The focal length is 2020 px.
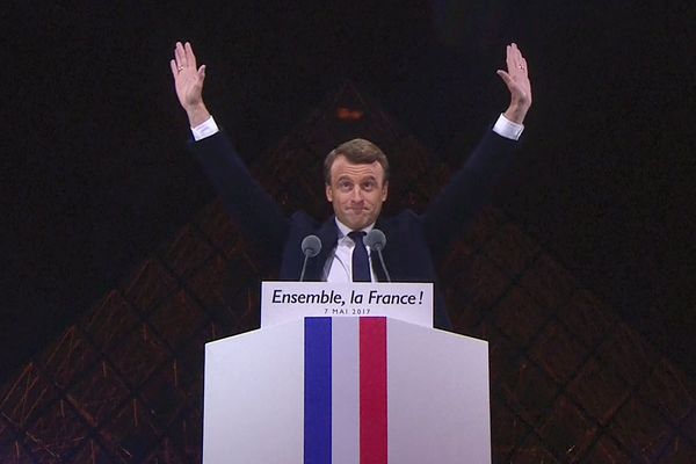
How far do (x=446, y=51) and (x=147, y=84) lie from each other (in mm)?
1199

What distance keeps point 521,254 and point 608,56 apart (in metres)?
0.86

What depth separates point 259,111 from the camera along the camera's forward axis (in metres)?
8.05

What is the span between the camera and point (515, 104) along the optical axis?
5.76 m

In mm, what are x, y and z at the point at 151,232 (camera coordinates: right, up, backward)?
(-758, -2, -7801)

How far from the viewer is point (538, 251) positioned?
794cm

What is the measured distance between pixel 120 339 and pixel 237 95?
1095mm

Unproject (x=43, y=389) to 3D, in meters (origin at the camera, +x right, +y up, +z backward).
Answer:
(-1.13, -0.59, -7.54)

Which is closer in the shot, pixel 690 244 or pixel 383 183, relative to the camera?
pixel 383 183

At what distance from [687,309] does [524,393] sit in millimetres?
705

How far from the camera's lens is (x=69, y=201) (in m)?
7.67

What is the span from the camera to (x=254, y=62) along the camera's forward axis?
317 inches

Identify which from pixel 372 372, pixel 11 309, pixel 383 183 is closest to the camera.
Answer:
pixel 372 372

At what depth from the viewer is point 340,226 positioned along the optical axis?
5.70 m

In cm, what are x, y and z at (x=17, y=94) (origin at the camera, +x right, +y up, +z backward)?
(-128, 53, -784)

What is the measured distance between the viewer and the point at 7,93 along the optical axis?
7.83m

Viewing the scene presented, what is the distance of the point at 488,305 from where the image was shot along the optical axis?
7.88m

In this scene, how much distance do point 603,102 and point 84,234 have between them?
2092 millimetres

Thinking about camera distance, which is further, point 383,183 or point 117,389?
point 117,389

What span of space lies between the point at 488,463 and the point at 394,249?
1.42 m

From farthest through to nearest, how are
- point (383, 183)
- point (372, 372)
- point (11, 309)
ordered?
point (11, 309) > point (383, 183) > point (372, 372)

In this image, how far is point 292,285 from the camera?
14.6ft
